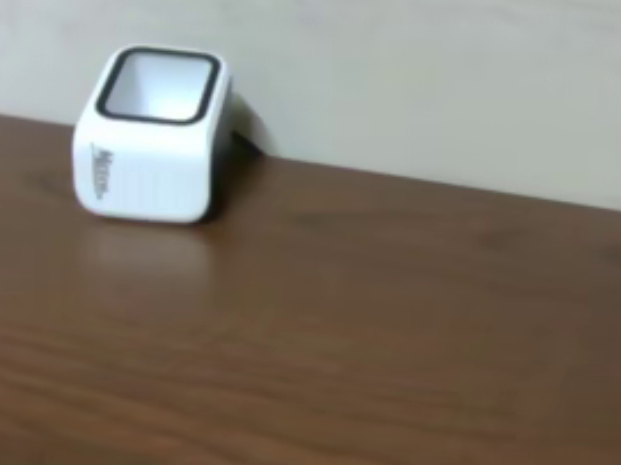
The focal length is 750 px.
Question: How far back from the lens is point (266, 241)? Roughly is fine.
Answer: around 0.51 m

Question: What depth would a depth sensor at the camera report for point (287, 46)? Roughly is fine.
Answer: around 0.60 m

Question: Compare point (507, 202) with point (461, 360): which one is closer to the camera?
Answer: point (461, 360)

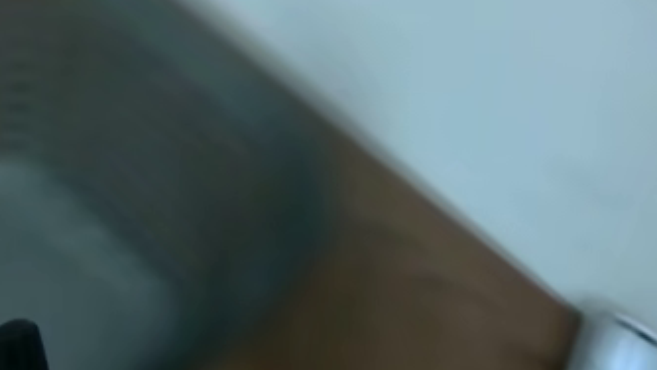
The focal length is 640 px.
Question: How far back from the lens is point (510, 339)? Roughly is fine.
Answer: around 0.69 m

Question: What depth would a depth sensor at the camera report for point (626, 12)? Roughly is fine.
Answer: around 0.51 m

Question: Compare point (26, 32) with point (467, 91): which one is closer to the camera?
Answer: point (26, 32)

